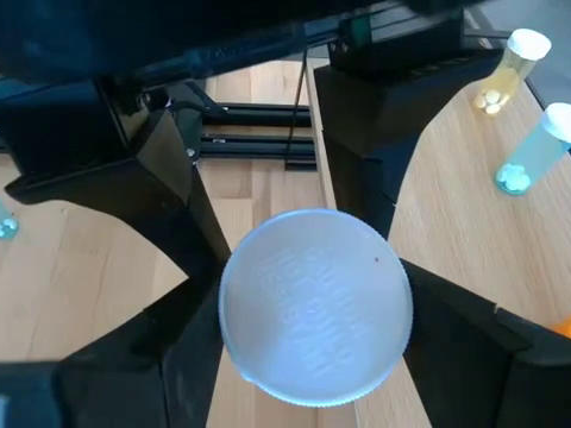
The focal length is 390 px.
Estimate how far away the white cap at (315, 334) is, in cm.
9.1
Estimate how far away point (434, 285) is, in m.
0.087
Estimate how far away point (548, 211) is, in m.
0.258
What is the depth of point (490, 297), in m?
0.220
